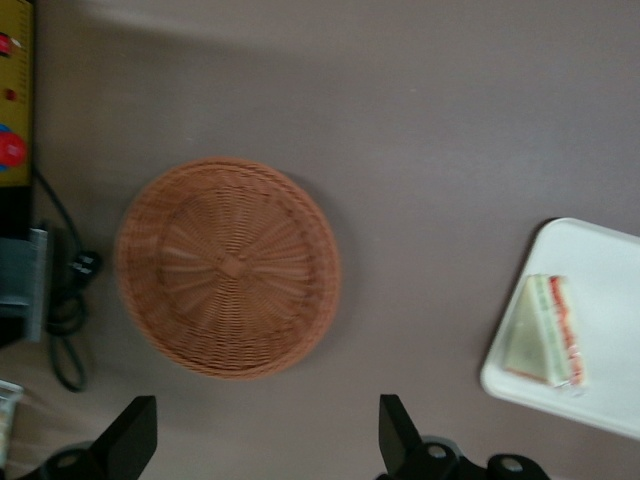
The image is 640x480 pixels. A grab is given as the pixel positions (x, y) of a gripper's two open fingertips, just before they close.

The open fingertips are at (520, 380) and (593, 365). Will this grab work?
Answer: Yes

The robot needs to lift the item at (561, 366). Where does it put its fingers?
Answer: [[522, 344], [594, 362]]

